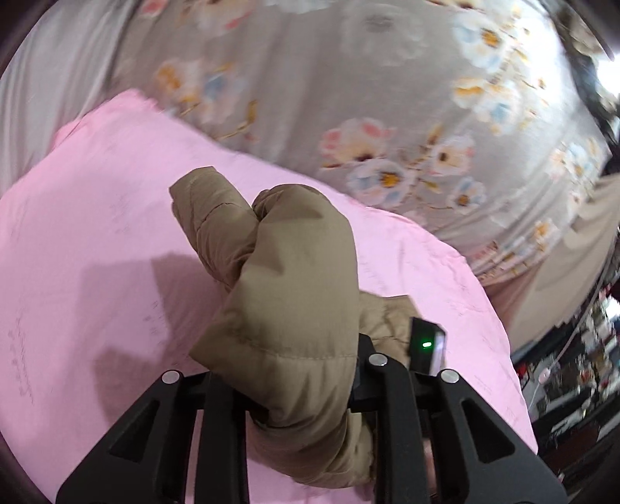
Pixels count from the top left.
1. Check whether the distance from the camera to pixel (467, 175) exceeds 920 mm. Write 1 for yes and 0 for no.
0
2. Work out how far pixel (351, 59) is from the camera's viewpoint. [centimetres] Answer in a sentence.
Seen from the camera, pixel (351, 59) lies at a depth of 44.1 cm.
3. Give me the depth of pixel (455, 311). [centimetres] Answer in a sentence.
In this image, the depth of pixel (455, 311) is roughly 64.6 cm.
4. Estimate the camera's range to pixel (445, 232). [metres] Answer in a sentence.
The range from the camera to pixel (445, 232) is 0.871 m.
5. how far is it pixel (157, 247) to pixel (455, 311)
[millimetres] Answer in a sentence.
Pixel (157, 247) and pixel (455, 311) sit about 799 mm from each other.
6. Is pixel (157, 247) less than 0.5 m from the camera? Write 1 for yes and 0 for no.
1
